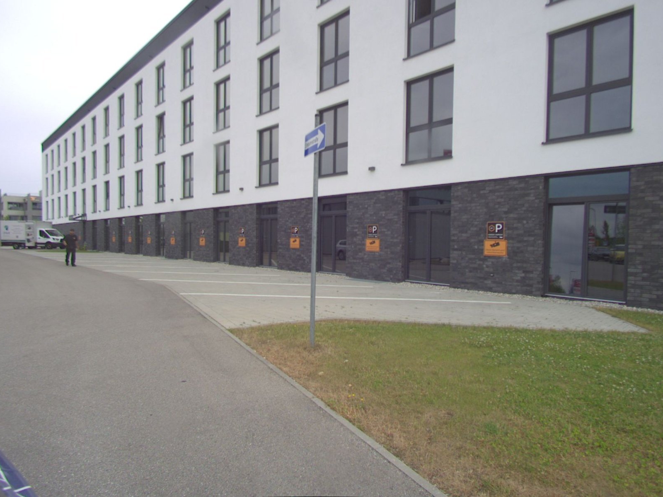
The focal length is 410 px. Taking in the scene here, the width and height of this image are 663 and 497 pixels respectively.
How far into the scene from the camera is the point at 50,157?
5402 centimetres

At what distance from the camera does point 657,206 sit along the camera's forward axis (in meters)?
8.49

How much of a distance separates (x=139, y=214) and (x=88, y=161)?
15.1m

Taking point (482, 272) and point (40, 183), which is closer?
point (482, 272)

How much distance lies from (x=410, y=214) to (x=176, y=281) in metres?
8.18

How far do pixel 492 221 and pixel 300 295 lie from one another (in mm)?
5329

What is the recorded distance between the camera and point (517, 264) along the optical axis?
1046 cm

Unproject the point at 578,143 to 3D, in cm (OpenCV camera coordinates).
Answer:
(554, -229, 950)

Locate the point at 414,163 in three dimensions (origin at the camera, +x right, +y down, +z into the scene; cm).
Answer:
(254, -254, 1277)

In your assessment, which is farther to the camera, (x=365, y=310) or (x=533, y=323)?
(x=365, y=310)

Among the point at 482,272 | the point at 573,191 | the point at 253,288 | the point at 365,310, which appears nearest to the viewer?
the point at 365,310

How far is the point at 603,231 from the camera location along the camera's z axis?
31.3 ft

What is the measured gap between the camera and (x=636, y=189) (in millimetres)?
8751

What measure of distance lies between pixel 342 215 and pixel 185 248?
13.7m

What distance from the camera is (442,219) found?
40.9 ft

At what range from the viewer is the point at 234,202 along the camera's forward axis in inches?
791

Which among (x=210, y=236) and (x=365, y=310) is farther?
(x=210, y=236)

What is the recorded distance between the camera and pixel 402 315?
7.79 meters

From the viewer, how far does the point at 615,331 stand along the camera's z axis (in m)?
6.47

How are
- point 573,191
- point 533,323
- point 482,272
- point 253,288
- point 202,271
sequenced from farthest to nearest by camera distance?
point 202,271
point 253,288
point 482,272
point 573,191
point 533,323

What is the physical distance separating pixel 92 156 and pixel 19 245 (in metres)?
12.8

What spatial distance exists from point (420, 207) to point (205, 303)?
6.91 meters

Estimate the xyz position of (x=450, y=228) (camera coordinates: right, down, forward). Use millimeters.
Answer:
(3484, -563, 12318)
